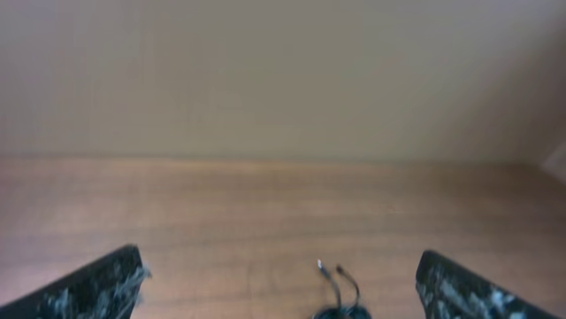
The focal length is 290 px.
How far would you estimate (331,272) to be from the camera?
461 millimetres

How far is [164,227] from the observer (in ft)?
1.582

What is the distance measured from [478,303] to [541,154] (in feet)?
3.612

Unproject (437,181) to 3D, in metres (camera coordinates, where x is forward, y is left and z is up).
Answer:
(0.731, -0.394, -0.053)

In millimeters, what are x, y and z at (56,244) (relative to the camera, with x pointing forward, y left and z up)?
(425, 341, -125)

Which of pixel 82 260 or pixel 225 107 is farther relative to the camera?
pixel 225 107

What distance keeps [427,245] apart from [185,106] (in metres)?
0.545

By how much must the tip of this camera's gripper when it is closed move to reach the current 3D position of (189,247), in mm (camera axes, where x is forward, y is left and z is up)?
(362, 149, -106)

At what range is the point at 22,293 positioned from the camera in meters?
0.362

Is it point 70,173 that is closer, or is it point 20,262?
point 20,262

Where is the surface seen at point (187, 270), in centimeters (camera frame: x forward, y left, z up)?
(42.4, 14.2, -16.3)

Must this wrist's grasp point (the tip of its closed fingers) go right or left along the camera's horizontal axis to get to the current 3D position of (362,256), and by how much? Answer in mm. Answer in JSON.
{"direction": "right", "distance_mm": 137}

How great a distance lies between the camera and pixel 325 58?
0.574 meters

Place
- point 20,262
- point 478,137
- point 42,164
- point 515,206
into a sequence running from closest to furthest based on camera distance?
point 20,262, point 42,164, point 515,206, point 478,137

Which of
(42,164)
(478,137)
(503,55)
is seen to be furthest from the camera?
(478,137)

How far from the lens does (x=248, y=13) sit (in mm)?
500

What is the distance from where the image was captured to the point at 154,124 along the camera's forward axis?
0.590 meters

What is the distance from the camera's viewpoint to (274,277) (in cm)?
43.8

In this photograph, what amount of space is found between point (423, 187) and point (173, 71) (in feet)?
2.021

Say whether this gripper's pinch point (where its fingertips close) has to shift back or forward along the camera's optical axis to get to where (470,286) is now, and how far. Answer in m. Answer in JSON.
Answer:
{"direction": "back", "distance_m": 0.025}

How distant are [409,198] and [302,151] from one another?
0.268 meters

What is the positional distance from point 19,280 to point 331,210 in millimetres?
493

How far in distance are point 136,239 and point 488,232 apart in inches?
26.86

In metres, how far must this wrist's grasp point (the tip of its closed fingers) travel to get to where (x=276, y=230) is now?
0.430

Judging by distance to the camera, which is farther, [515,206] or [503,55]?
[515,206]

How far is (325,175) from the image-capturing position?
2.222 ft

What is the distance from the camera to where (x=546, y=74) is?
0.699m
